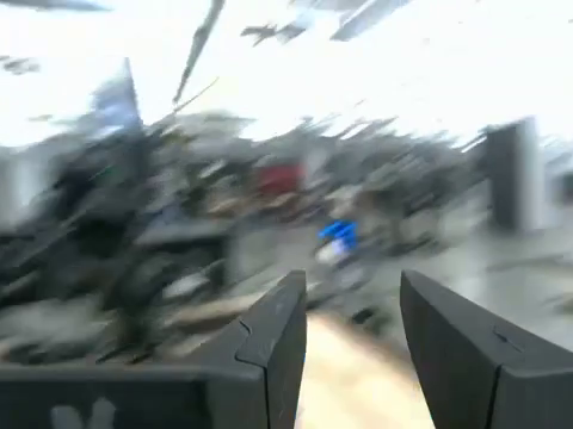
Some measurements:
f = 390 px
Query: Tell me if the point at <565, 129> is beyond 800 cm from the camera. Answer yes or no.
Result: no
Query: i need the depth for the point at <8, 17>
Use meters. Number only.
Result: 4.030
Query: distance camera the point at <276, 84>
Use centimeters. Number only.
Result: 455.4
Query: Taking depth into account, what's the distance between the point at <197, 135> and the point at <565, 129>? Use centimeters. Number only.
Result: 398.1
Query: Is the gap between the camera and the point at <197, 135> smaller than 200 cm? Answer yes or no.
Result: no
